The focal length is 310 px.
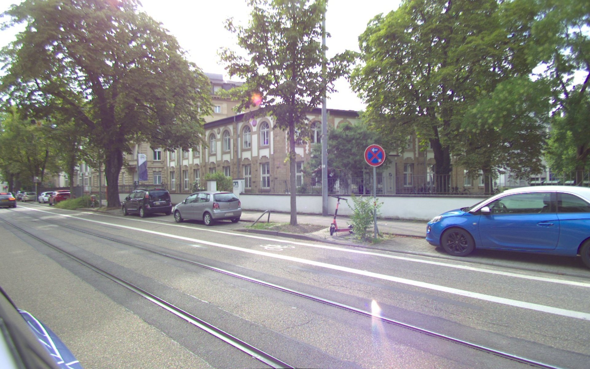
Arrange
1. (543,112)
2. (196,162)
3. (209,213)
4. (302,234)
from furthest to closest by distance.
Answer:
1. (196,162)
2. (543,112)
3. (209,213)
4. (302,234)

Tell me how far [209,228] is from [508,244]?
9.95 metres

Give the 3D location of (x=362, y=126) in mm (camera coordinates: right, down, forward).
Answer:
(4811, -3708, 20597)

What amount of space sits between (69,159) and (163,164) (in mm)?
9941

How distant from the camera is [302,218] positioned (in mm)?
14173

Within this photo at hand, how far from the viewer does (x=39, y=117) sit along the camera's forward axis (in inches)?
921

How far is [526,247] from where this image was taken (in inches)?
232

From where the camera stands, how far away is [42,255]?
7.08 metres

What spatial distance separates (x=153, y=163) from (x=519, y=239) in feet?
158

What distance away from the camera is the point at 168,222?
15172mm

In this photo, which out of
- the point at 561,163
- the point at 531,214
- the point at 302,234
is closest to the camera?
the point at 531,214

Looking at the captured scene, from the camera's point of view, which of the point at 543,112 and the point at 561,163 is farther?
the point at 561,163

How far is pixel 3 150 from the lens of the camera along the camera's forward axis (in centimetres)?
4203

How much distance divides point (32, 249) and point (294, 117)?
327 inches

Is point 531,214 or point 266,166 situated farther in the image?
point 266,166

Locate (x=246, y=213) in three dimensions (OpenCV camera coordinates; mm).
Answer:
(-2546, 1670, 17635)

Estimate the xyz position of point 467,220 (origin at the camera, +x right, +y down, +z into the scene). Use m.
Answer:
(3.77, 0.76, 6.53)

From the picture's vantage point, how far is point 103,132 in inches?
876

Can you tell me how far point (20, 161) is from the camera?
1731 inches

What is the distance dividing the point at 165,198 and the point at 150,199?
2.89 ft

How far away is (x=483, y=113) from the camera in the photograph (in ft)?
49.5

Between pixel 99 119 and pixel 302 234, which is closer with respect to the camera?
pixel 302 234

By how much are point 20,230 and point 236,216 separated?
8612 millimetres
